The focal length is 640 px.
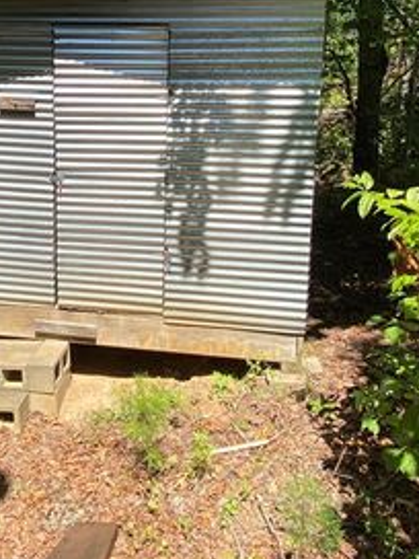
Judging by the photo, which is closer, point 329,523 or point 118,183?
point 329,523

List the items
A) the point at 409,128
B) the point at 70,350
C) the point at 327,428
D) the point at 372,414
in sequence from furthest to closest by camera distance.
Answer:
the point at 409,128 > the point at 70,350 > the point at 327,428 > the point at 372,414

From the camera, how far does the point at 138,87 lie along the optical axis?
463 cm

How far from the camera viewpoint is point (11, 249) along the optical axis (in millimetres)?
5128

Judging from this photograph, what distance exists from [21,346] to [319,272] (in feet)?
11.8

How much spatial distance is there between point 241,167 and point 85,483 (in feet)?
7.85

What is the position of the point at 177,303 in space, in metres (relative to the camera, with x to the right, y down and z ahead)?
(-0.27, 0.16, 5.14)

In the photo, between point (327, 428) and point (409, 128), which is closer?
point (327, 428)

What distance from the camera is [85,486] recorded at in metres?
4.40

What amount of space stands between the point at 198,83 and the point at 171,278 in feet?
4.97

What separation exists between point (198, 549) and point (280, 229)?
7.10ft

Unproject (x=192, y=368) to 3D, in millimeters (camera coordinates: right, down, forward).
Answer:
(-178, 710, 5704)

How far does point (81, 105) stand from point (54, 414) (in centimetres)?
236

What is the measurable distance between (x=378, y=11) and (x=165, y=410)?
5.25m

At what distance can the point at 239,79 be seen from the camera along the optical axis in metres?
4.56

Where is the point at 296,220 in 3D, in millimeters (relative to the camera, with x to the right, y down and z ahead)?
(620, -455, 4875)

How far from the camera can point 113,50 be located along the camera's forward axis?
455cm

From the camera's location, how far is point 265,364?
5.37m

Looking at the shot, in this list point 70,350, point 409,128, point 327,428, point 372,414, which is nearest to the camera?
point 372,414

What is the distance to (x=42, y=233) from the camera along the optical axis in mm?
5051

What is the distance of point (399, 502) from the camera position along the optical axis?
3.95 metres

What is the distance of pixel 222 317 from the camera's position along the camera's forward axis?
16.9ft

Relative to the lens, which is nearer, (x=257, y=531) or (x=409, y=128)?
(x=257, y=531)
